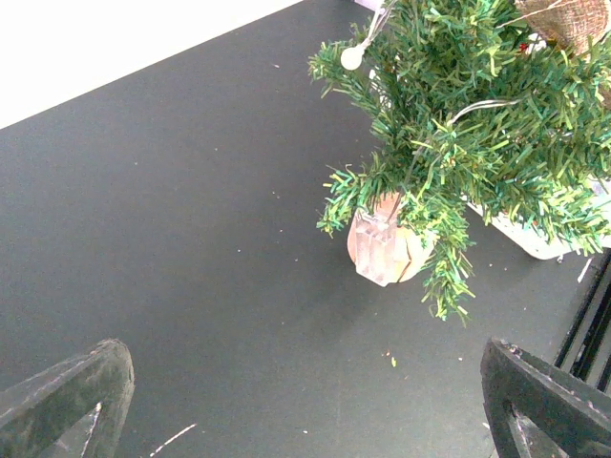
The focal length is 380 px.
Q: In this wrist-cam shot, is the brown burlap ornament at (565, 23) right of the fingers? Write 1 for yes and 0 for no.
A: 1
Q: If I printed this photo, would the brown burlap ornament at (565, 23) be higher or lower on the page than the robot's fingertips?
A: Higher.
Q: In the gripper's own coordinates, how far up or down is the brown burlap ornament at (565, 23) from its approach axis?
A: Up by 8 centimeters.
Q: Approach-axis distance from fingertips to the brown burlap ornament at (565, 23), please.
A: About 13 centimeters.
